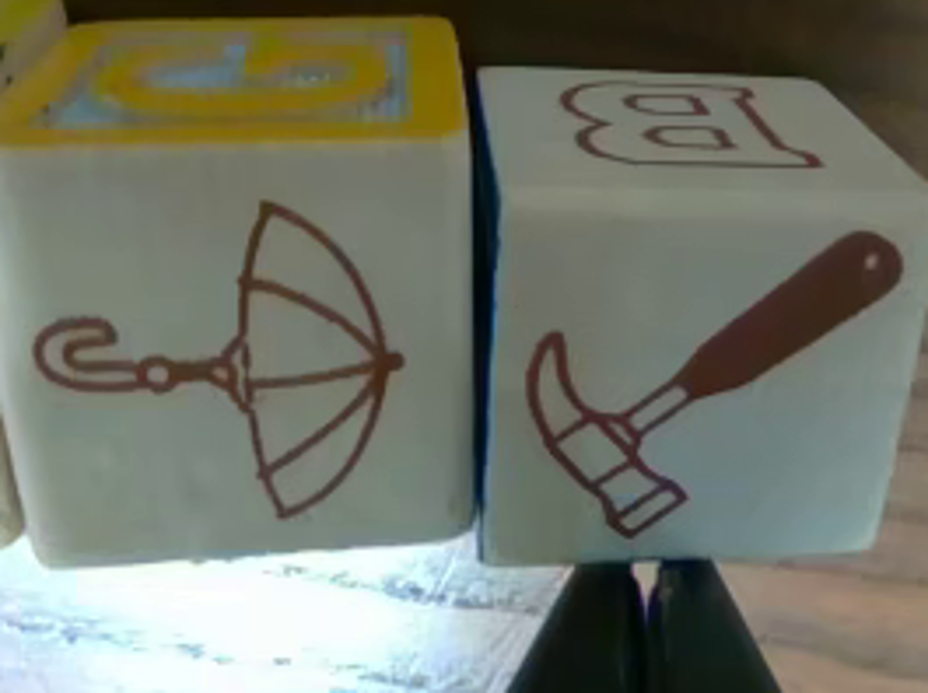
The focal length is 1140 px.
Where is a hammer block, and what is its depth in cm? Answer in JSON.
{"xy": [712, 222], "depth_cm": 7.4}
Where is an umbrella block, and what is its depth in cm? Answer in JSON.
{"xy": [211, 173], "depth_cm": 6.7}
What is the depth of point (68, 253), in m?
0.067
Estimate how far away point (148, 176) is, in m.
0.066
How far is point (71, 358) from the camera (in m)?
0.070
